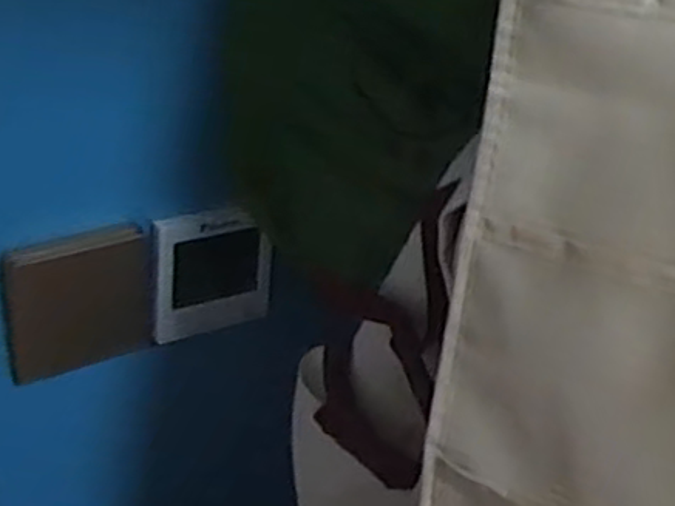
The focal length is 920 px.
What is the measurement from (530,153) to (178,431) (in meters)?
0.396

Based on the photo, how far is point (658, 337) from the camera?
0.352 meters

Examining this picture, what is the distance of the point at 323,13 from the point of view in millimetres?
530

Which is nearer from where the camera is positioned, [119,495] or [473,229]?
[473,229]

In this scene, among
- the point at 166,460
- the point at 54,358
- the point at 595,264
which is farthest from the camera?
the point at 166,460

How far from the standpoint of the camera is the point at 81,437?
0.643 metres

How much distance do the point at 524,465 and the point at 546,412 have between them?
0.028 meters

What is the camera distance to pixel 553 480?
1.273 feet

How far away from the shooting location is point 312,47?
539 mm

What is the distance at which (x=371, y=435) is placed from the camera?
0.535 meters

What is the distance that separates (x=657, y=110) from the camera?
347 millimetres

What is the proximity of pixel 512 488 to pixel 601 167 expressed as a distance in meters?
0.144

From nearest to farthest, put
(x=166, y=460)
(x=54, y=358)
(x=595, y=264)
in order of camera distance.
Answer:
(x=595, y=264) < (x=54, y=358) < (x=166, y=460)

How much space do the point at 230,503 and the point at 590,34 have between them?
0.508m

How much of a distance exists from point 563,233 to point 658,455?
0.094 metres

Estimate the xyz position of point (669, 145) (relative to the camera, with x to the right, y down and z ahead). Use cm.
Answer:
(12.4, -4.0, 34.6)

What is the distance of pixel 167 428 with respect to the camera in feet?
2.198

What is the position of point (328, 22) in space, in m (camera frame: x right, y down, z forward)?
(-0.005, -0.133, 0.533)

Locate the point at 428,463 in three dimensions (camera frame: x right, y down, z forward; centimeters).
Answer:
(4.2, 9.6, 42.3)

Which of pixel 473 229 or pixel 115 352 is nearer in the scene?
pixel 473 229

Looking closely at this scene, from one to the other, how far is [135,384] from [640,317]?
0.380 meters

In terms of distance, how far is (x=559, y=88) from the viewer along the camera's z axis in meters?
0.365

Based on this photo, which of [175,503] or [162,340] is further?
[175,503]
